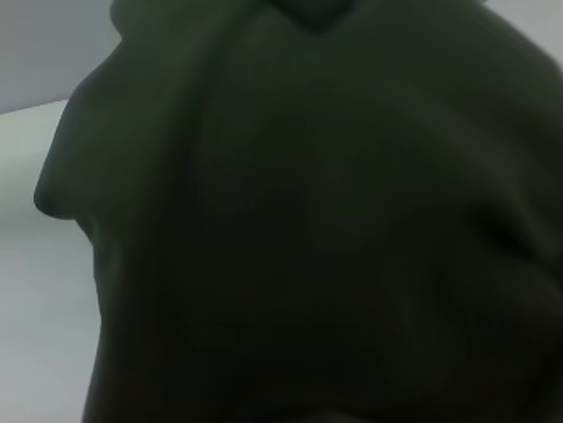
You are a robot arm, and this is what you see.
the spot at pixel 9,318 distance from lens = 18.9 inches
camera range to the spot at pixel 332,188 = 13.5 inches
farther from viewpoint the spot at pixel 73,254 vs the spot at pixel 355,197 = the spot at pixel 73,254
